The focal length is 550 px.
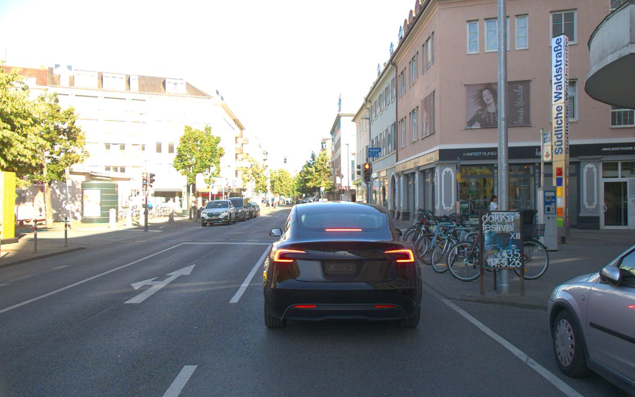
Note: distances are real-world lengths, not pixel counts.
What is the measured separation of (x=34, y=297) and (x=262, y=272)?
13.8ft

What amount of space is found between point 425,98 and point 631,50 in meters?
22.0

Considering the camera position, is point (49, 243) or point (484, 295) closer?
point (484, 295)

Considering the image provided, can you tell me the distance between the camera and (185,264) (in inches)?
504

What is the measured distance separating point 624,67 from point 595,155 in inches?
661

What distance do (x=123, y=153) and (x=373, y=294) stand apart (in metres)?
80.1

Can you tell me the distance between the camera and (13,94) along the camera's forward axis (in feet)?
69.0

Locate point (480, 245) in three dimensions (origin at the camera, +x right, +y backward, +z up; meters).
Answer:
(3.01, -10.05, -0.83)

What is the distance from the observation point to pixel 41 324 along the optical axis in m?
6.85

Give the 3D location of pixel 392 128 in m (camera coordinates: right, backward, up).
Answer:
(5.83, -42.14, 5.18)

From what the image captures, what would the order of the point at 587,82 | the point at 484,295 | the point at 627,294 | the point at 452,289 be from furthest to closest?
the point at 587,82
the point at 452,289
the point at 484,295
the point at 627,294

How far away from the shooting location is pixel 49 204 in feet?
110

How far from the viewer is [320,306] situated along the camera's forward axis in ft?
18.6

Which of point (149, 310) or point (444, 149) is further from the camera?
point (444, 149)

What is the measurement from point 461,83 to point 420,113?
511cm

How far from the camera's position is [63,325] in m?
6.74

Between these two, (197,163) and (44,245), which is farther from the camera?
(197,163)

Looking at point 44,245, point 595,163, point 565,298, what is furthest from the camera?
point 595,163

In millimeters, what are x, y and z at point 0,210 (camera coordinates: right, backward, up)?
(-11054, -19119, -388)

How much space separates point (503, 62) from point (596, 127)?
19.3 meters

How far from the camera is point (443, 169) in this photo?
89.3ft

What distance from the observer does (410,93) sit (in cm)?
3465

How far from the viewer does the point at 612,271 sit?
13.4 feet
